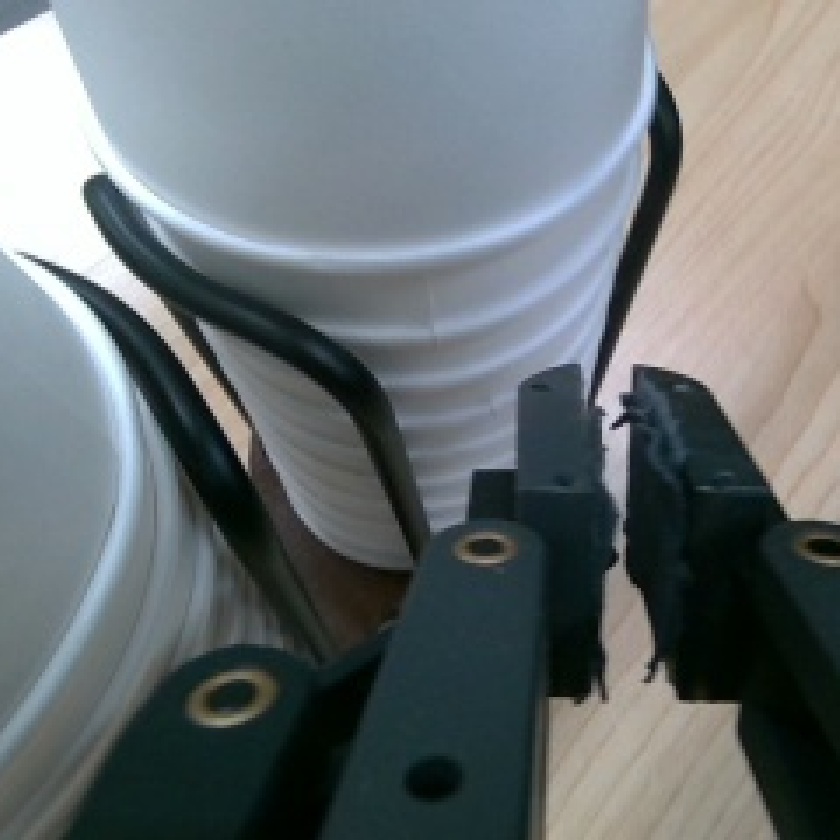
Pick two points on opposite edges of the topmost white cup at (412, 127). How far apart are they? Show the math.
Actual span ≈ 7.2 cm
Opposite edges: (99, 127), (624, 127)
Span in pixels = 624 - 99 = 525 px
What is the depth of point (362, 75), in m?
0.082
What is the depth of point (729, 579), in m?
0.079
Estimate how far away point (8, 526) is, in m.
0.070
